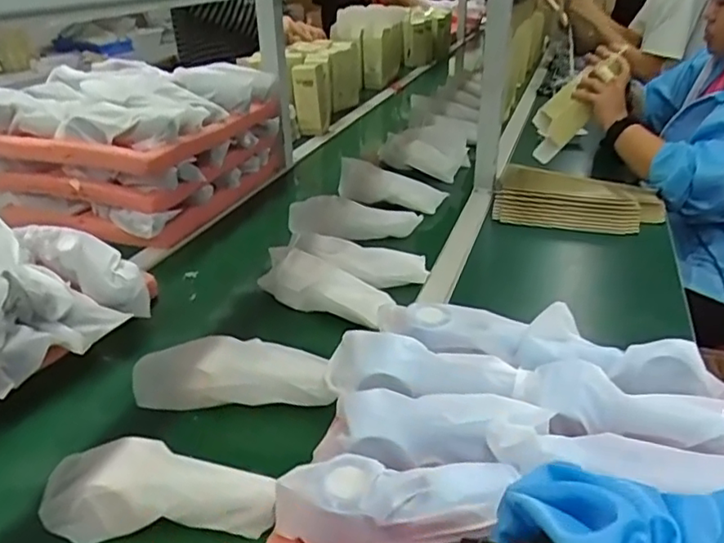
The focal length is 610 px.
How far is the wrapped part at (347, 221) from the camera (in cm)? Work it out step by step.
Edges: (289, 207), (420, 223)
Actual size ≈ 21.5 cm
Size in the image = √((420 − 289)² + (223 − 207)²) = 132 px
Depth = focal length × actual size ÷ size in the image = 610 × 21.5 ÷ 132 = 99.4 cm
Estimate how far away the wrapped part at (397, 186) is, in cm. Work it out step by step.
Edges: (341, 160), (448, 196)
Actual size ≈ 20.5 cm
Size in the image = √((448 − 341)² + (196 − 160)²) = 113 px
Depth = focal length × actual size ÷ size in the image = 610 × 20.5 ÷ 113 = 110.7 cm
